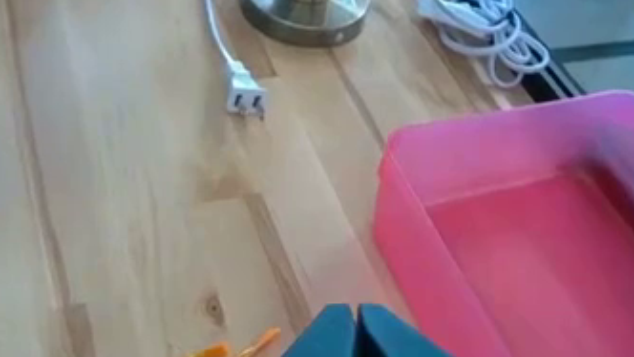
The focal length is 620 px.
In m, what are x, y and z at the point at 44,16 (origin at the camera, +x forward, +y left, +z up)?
(0.438, 0.190, 0.112)

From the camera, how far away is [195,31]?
0.46 meters

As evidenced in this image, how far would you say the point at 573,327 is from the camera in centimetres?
34.8

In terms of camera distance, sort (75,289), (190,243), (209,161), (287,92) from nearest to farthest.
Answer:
1. (75,289)
2. (190,243)
3. (209,161)
4. (287,92)

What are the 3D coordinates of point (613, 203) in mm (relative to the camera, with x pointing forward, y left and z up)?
(413, -196, -17)

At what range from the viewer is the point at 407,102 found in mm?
448

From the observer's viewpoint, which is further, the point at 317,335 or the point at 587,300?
the point at 587,300

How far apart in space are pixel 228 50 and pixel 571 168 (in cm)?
25.1

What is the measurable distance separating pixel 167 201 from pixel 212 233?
34 millimetres

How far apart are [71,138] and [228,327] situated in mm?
155

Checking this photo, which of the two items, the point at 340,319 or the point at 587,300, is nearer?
the point at 340,319

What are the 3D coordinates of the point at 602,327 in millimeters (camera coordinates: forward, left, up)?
(351, -163, -85)

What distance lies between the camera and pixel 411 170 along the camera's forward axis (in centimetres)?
35.1

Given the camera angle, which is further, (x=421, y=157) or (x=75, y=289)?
(x=421, y=157)

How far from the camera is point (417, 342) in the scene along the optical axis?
0.09 meters

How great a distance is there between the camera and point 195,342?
0.30 meters

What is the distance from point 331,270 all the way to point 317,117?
120 mm

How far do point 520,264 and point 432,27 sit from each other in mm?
224

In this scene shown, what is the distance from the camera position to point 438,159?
1.165ft

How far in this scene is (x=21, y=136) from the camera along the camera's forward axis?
36.5cm

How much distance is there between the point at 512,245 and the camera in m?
0.38

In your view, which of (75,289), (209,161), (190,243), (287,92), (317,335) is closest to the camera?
(317,335)

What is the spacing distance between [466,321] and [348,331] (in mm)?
197
